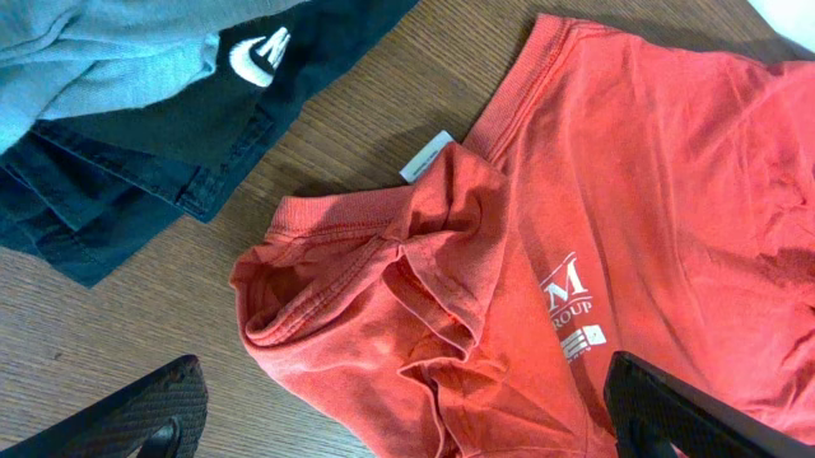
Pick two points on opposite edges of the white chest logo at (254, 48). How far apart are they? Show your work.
Real size ≈ 1.5 cm
Edge pixels: (240, 43), (281, 60)
Size in the image = √((281 − 240)² + (60 − 43)²) = 44 px
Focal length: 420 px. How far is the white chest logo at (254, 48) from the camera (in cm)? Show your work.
Depth = focal length × real size / size in the image = 420 × 1.5 / 44 = 14.3 cm
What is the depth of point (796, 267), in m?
0.311
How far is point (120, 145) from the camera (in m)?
0.145
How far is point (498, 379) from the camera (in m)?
0.217
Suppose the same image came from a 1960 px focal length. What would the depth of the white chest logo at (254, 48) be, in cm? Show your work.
Depth = focal length × real size / size in the image = 1960 × 1.5 / 44 = 66.8 cm
